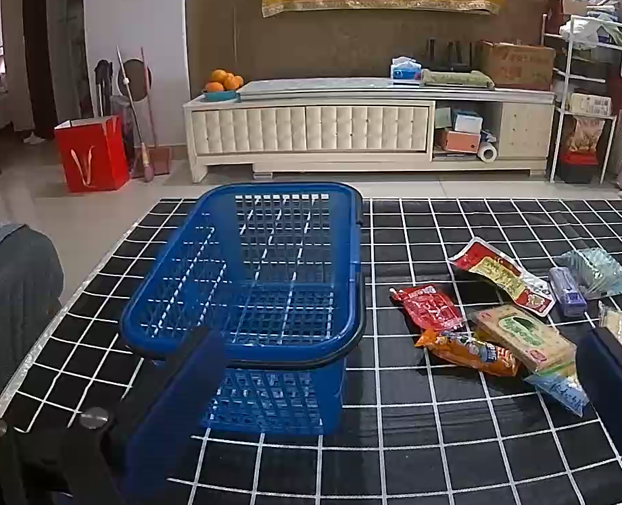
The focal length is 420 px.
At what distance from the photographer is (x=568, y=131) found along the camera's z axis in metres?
1.619

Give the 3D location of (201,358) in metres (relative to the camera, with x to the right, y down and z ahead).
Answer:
(-0.030, 0.028, 0.106)

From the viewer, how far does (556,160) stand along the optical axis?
1.706 meters

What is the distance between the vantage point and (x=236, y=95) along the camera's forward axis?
1.786 m

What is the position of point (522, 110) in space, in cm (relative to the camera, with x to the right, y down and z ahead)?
(95.4, -64.9, 164.0)

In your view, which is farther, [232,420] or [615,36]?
[615,36]

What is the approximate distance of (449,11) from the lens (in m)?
1.719

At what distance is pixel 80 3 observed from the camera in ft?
8.465

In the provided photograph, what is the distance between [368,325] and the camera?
0.453 metres

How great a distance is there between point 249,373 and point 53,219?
1969mm

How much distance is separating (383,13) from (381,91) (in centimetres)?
48.8

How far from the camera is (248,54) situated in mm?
1982

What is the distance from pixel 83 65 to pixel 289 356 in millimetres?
3609

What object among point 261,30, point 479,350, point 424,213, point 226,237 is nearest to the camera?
point 479,350

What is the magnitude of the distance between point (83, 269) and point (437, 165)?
159.2 cm

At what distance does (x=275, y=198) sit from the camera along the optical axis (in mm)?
479

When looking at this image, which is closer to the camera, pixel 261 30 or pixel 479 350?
pixel 479 350
